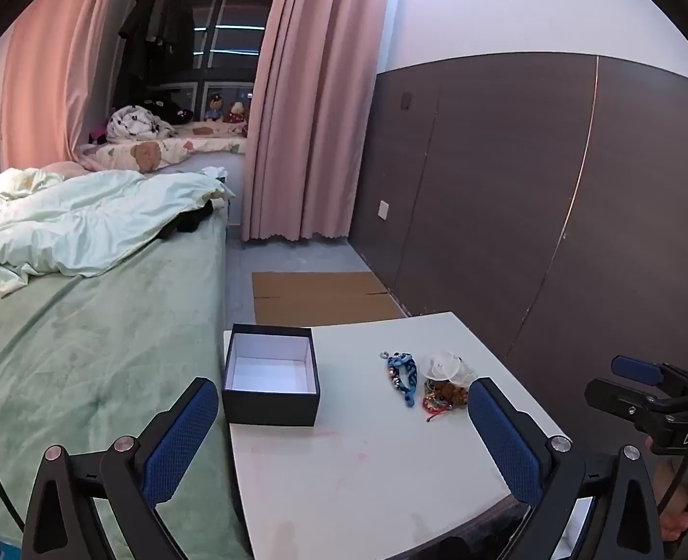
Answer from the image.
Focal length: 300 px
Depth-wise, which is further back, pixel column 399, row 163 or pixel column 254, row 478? pixel column 399, row 163
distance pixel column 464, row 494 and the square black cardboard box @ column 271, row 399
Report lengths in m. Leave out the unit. 0.24
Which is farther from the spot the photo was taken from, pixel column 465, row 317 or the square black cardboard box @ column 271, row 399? pixel column 465, row 317
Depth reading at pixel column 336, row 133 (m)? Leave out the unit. 1.62
